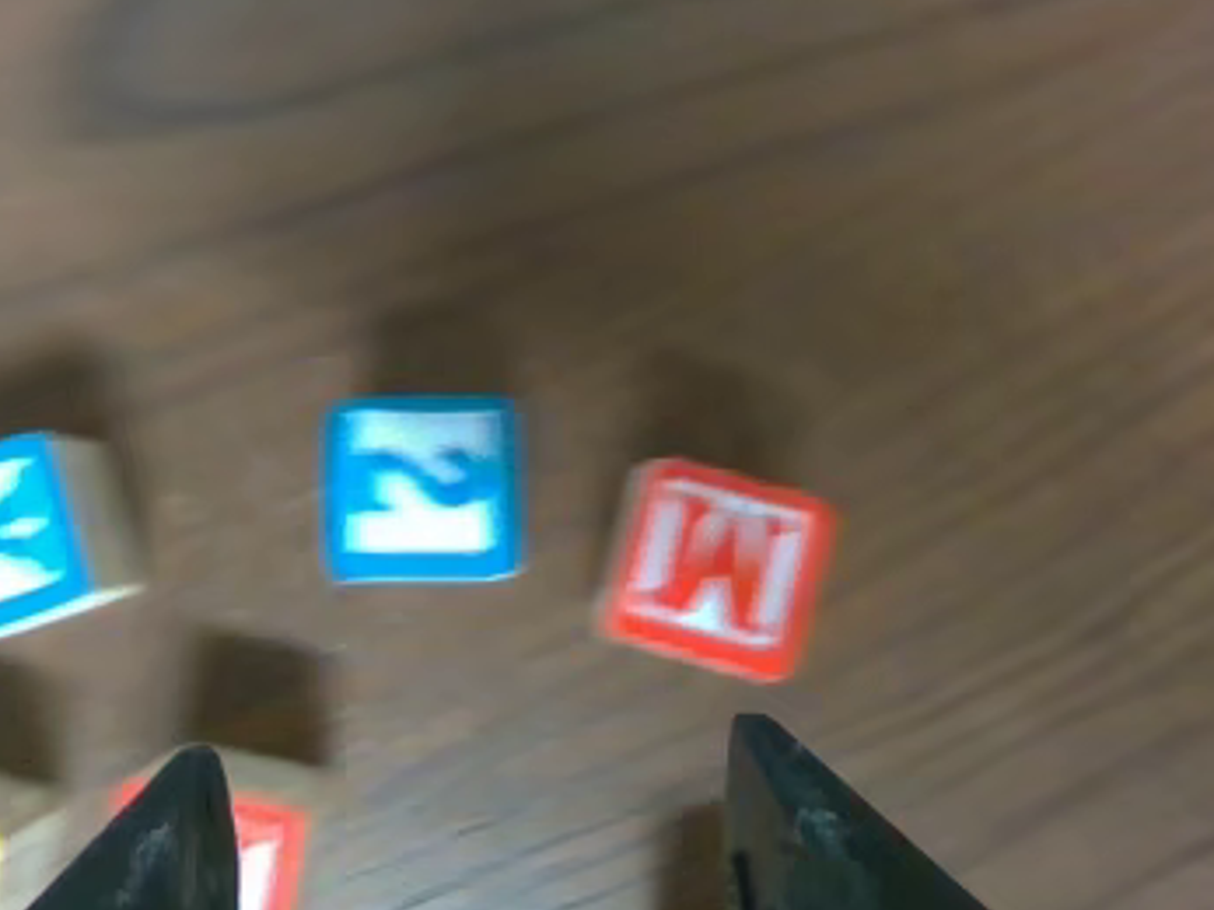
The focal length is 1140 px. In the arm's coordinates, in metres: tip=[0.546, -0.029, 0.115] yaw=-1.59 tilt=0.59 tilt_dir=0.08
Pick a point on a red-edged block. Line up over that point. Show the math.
Red-edged block: at (725, 537)
Spot straight below the gripper: (491, 706)
Offset right in the picture ≈ 0.039 m
Offset up in the picture ≈ 0.030 m
Picture right, in the arm's axes = (cos(yaw), sin(yaw)) = (cos(-1.59), sin(-1.59)) = (-0.019, -1.000)
Picture up, in the arm's axes = (-sin(yaw), cos(yaw)) = (1.000, -0.019)
Move = offset right × picture right + offset up × picture up = 0.039 × (-0.019, -1.000) + 0.030 × (1.000, -0.019) = (0.029, -0.040) m
Target = tip + move = (0.546, -0.029) + (0.029, -0.040) = (0.575, -0.069) m
Length of the move = √(0.029² + (-0.040)²) = 0.049 m
Lined up already (within 0.02 m)? 0.049 ≥ 0.02, so no
